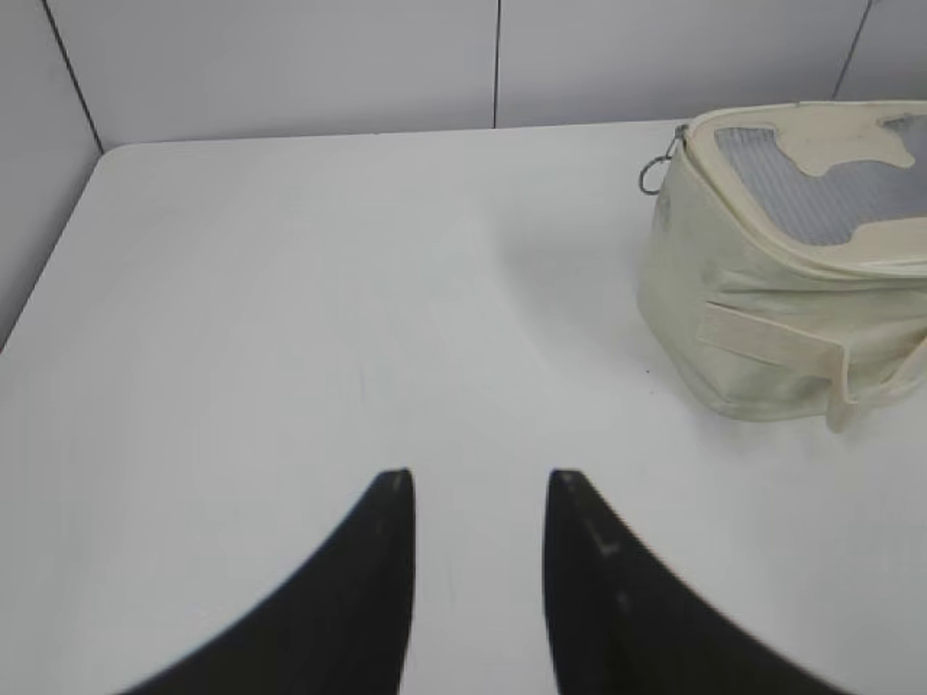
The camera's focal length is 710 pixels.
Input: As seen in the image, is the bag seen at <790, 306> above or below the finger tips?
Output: The bag seen at <790, 306> appears above the finger tips in the image.
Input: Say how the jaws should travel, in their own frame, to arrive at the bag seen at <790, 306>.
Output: You'd move 14.9 cm right, 3.6 cm down and 21.9 cm forward.
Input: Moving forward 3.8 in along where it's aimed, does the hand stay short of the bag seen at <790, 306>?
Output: Yep.
